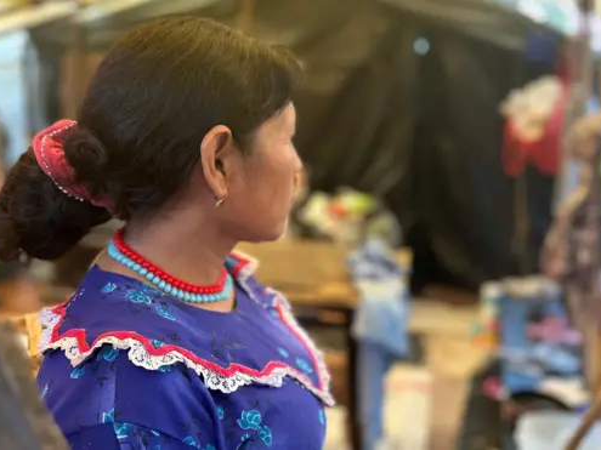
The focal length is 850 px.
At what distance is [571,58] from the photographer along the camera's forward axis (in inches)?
134

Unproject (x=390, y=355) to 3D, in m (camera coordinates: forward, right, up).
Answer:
(2.76, 0.29, -0.43)

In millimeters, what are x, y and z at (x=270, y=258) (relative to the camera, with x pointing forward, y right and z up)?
(2620, -93, -105)

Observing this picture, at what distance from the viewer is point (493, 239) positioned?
4234 mm

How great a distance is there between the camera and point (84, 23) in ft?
12.8

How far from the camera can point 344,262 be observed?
2758mm

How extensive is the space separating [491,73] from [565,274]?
2007 millimetres

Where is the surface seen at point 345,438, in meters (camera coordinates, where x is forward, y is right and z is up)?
(2.79, 0.15, -0.70)

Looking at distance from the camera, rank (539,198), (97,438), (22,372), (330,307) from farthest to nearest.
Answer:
1. (539,198)
2. (330,307)
3. (97,438)
4. (22,372)

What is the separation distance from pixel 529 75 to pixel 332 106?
0.96m

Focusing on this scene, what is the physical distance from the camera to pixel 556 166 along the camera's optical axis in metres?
3.93

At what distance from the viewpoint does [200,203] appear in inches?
31.7

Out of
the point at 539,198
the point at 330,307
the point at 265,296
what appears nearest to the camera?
the point at 265,296

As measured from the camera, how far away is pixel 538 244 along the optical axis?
4.16m

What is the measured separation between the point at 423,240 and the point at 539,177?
2.18 feet

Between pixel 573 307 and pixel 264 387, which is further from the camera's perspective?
pixel 573 307

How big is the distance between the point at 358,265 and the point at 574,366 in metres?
0.75

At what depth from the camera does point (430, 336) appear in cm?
410

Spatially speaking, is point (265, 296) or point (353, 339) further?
point (353, 339)

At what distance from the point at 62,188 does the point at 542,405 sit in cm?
186

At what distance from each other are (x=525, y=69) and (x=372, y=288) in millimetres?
1809

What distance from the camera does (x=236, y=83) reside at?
2.50 ft

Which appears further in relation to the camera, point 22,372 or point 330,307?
point 330,307
